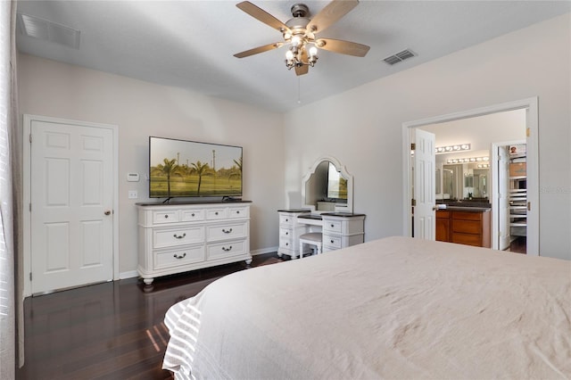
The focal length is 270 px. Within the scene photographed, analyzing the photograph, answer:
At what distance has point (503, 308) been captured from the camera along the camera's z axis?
39.0 inches

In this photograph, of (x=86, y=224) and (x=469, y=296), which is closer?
(x=469, y=296)

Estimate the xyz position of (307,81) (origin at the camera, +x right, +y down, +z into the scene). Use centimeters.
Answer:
(31, -152, 374)

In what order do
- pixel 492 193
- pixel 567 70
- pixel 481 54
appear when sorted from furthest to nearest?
pixel 492 193 > pixel 481 54 > pixel 567 70

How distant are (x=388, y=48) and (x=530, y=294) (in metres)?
2.63

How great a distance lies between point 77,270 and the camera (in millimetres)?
3227

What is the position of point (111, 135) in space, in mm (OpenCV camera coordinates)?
(-2259, -714, 3475)

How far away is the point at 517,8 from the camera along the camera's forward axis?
224 cm

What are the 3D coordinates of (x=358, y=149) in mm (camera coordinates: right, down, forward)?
(1082, -604, 3973)

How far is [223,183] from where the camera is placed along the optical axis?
4266 millimetres

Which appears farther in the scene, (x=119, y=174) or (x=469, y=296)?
(x=119, y=174)

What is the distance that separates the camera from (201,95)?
4215 millimetres

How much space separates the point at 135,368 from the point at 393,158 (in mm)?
3407

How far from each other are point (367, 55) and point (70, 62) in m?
3.48

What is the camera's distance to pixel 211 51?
2.89m

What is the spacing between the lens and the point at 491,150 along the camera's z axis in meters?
4.63

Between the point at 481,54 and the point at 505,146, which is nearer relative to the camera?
the point at 481,54

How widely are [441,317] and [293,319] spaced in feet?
1.68

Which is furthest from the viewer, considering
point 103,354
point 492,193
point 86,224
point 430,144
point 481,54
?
point 492,193

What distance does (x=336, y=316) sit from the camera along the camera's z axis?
3.01ft

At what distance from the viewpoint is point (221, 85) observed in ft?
12.6

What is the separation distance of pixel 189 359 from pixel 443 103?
340cm

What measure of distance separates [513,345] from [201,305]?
1.14 meters
